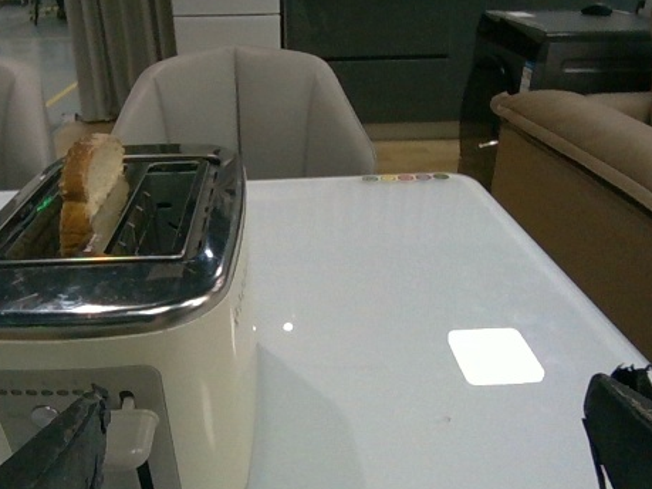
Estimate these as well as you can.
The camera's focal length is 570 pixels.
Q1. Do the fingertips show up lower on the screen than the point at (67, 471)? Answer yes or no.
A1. No

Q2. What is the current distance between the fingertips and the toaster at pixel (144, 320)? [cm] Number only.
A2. 17

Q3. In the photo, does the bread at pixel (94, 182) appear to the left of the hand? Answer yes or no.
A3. Yes

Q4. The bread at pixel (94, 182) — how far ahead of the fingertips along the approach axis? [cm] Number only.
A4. 24

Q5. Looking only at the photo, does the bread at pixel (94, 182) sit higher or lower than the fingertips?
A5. Higher

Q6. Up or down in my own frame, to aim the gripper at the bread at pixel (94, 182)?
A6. down

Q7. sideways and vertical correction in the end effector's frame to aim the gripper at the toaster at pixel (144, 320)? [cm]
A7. 7 left, then 8 down

